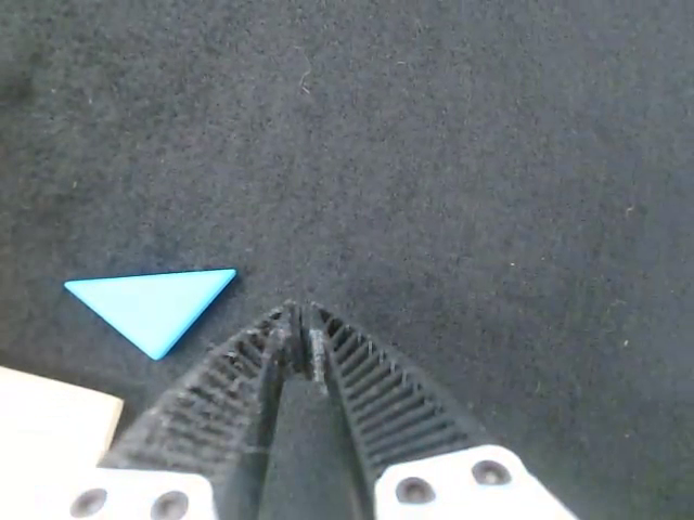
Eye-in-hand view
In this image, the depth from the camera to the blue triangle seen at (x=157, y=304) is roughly 14.3 centimetres.
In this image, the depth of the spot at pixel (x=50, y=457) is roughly 13.7 centimetres.
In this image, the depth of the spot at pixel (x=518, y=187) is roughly 17.5 centimetres.
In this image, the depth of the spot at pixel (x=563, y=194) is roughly 17.8 centimetres.
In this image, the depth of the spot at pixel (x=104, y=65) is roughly 15.8 centimetres.
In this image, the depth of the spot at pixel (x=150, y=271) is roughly 15.1 centimetres.
